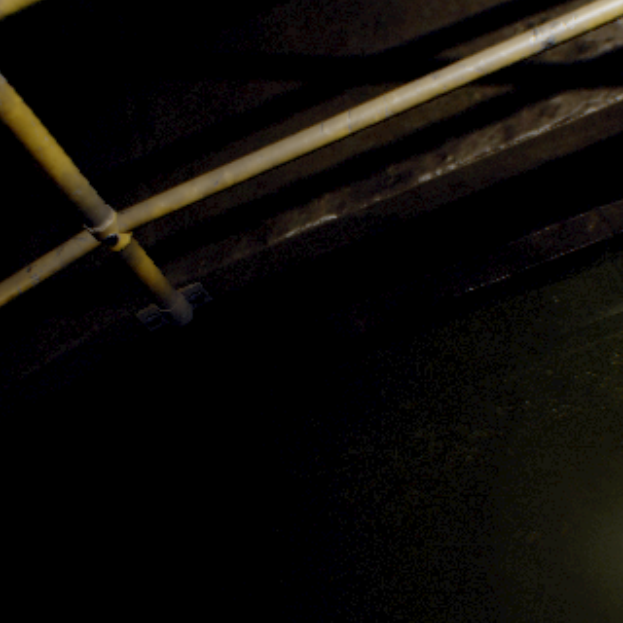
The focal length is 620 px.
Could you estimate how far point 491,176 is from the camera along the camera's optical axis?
1.49m

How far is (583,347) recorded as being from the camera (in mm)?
2173

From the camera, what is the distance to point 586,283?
2147mm

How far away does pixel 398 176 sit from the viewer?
4.80 feet

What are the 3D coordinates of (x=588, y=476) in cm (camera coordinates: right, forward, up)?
(84, 196, -50)

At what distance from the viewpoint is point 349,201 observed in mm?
1463

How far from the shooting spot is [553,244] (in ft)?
6.79

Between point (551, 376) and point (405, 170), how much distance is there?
105cm

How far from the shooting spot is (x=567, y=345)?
2141 mm

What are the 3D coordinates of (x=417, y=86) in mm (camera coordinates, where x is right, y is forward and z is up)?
(199, 1198, 429)

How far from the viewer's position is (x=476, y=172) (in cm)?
146

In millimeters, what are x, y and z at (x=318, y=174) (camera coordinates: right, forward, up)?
(13, 1537, 339)

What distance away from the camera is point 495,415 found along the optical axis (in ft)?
6.98
